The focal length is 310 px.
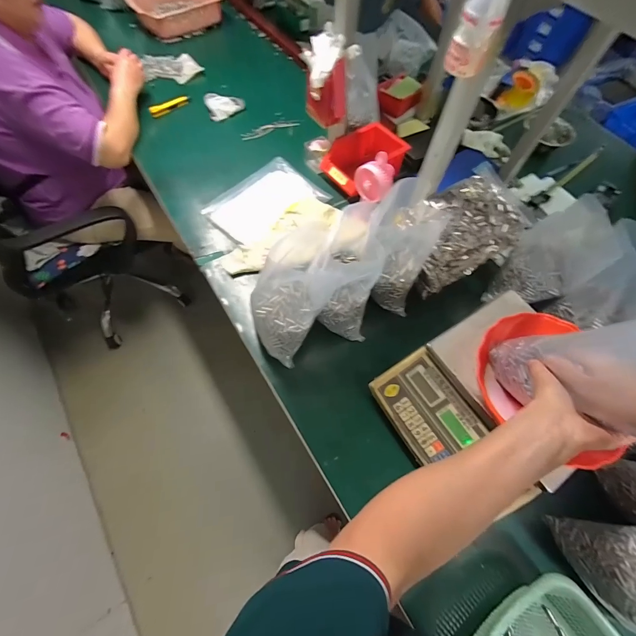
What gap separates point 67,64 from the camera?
0.877 m

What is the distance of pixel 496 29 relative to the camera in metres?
0.361

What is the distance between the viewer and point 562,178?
2.741 ft

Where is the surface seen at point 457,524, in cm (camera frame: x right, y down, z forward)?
(12.1, 17.8, 27.0)

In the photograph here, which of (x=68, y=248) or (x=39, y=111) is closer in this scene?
(x=39, y=111)

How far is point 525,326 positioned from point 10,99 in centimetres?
116.0

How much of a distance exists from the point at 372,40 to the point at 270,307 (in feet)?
2.411

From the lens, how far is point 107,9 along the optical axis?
3.728 ft

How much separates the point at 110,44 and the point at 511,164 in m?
1.502

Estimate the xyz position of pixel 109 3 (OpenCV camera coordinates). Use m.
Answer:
(-0.750, -1.135, 1.126)

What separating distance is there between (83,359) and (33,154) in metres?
0.823

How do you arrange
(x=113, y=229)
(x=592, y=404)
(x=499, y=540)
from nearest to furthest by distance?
(x=592, y=404) < (x=499, y=540) < (x=113, y=229)

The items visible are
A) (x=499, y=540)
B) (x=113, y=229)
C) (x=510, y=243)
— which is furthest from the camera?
(x=113, y=229)

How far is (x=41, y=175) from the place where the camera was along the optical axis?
0.867m

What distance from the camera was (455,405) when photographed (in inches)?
19.23

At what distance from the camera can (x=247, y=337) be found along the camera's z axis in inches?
23.72

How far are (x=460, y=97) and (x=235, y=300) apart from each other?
0.516 meters

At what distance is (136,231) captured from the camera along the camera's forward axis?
0.994 metres

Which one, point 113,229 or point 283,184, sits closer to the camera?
point 283,184

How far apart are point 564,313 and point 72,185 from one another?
1.286 metres

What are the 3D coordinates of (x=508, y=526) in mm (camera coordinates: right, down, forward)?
(298, 325, 488)

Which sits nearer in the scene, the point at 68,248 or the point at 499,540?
the point at 499,540

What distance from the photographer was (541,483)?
0.426m
